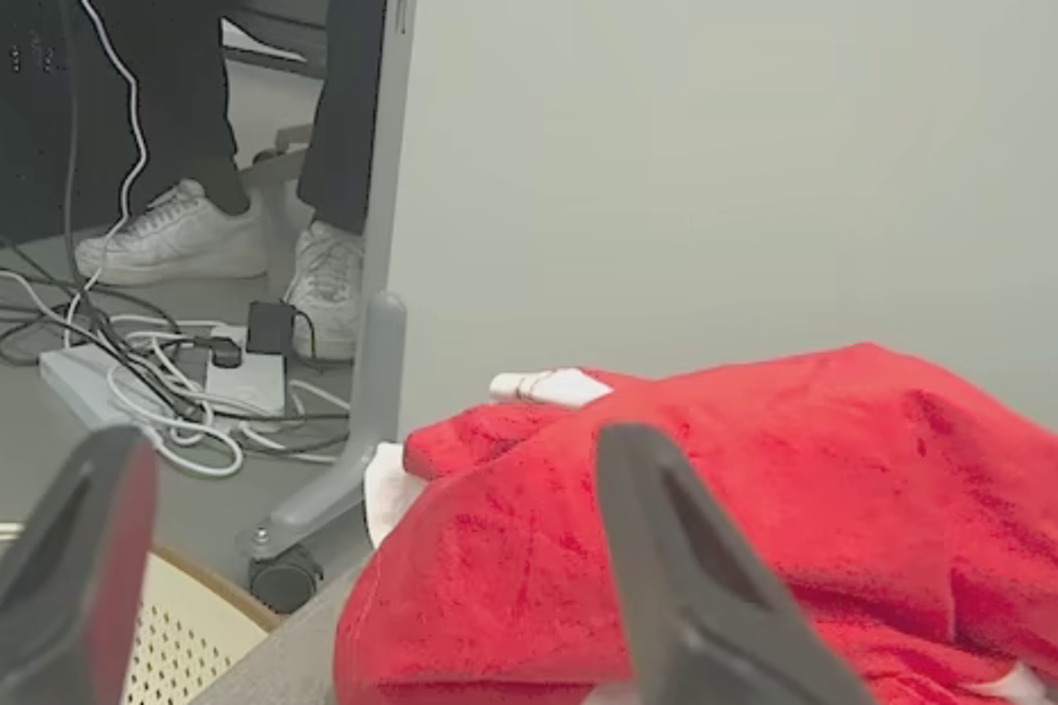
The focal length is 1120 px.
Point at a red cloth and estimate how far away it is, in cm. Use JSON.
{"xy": [970, 549], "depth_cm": 29.0}
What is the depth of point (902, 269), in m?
0.779
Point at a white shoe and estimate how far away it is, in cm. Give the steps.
Location: (180, 242)
Endpoints: (92, 236), (263, 227)
Size in the image = sqrt((263 - 92)**2 + (236 - 227)**2) = 171 px
Real size ~ 24.0 cm
Depth = focal length * real size / size in the image = 1120 * 24.0 / 171 = 157.2 cm
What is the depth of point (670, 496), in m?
0.095
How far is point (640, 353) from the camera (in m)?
0.892
